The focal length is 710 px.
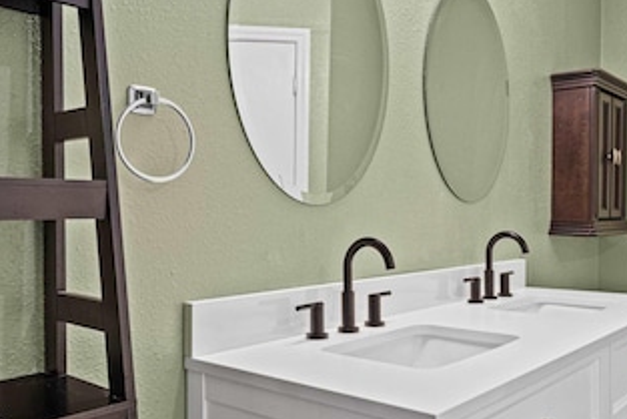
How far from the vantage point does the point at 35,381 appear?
111 centimetres

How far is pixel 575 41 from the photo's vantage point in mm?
3046

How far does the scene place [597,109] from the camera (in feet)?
9.02

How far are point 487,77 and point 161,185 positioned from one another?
1.42 m

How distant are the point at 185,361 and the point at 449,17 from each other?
1389mm

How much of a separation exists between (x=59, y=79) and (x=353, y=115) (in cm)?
84

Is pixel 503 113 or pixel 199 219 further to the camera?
pixel 503 113

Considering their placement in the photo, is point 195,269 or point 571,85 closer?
point 195,269

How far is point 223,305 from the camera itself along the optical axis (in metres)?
1.42

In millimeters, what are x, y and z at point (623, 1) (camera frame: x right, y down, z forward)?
(1441, -965, 3257)

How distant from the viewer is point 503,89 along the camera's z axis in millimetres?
2472

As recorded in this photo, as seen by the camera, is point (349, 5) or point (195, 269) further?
point (349, 5)

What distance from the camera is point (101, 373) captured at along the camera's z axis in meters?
1.23

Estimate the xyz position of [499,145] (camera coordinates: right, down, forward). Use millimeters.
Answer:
(650, -222, 2449)

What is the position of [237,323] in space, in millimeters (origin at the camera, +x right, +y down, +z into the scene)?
(-155, 234, 1447)

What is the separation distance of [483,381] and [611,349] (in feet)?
2.12

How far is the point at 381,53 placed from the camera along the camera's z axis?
6.27 ft

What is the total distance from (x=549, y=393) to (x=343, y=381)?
1.44ft

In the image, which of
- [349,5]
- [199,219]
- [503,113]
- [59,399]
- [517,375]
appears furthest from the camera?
[503,113]

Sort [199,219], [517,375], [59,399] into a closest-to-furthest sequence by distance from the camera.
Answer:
[59,399] → [517,375] → [199,219]

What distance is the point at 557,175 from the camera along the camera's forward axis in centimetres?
280

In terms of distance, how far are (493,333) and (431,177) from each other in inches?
25.7

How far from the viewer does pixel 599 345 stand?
1.55 meters
